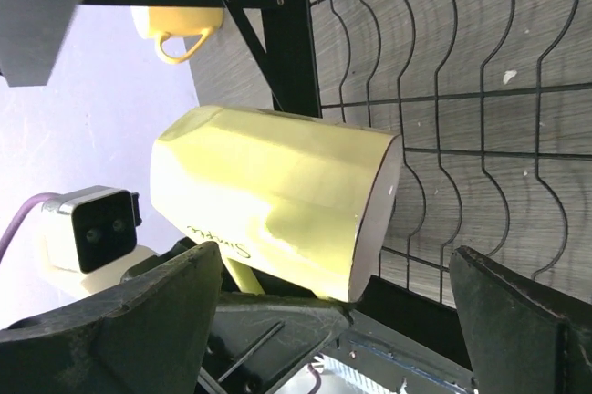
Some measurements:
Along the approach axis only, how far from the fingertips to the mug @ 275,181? Approximately 0.028 m.
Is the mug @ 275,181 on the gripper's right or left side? Should be left.
